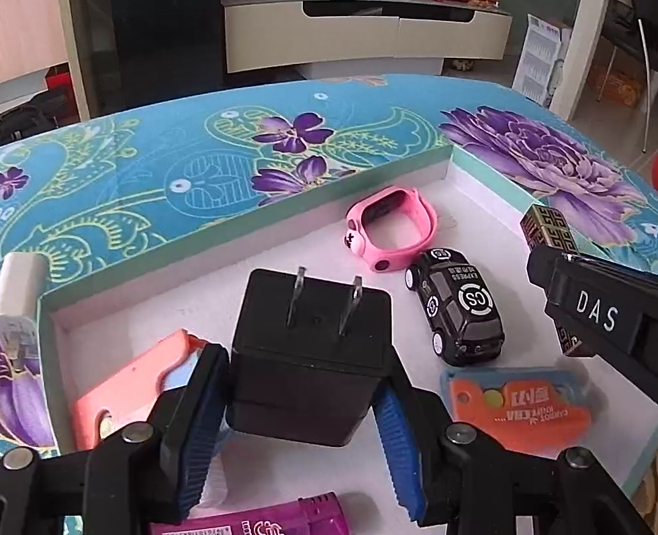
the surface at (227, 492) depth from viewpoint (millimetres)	147
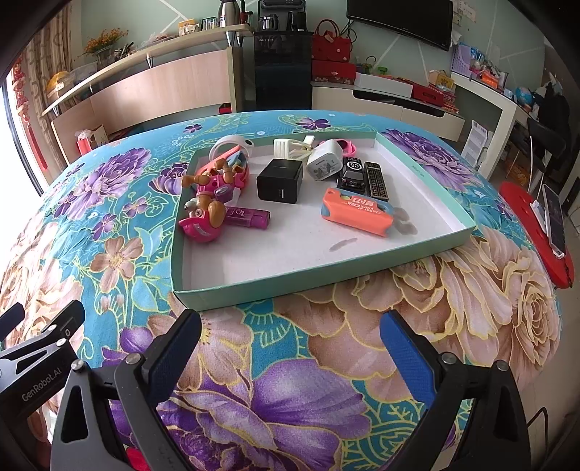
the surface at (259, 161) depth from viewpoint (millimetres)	300
